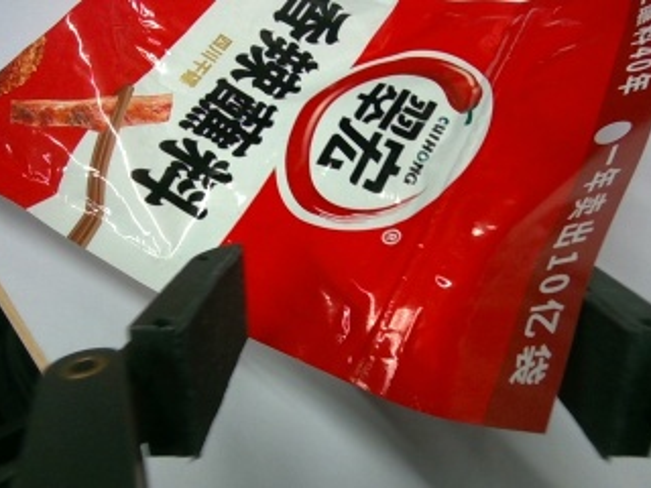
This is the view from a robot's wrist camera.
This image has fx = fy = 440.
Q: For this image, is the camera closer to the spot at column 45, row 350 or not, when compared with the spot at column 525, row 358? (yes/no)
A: no
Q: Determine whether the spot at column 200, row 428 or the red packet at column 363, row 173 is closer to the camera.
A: The nearer to the camera, of the spot at column 200, row 428 and the red packet at column 363, row 173, is the spot at column 200, row 428.
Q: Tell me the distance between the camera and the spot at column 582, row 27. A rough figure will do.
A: The estimated depth of the spot at column 582, row 27 from the camera is 149 millimeters.
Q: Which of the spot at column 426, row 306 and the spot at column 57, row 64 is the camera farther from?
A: Between the spot at column 426, row 306 and the spot at column 57, row 64, the object deeper in the scene is the spot at column 57, row 64.
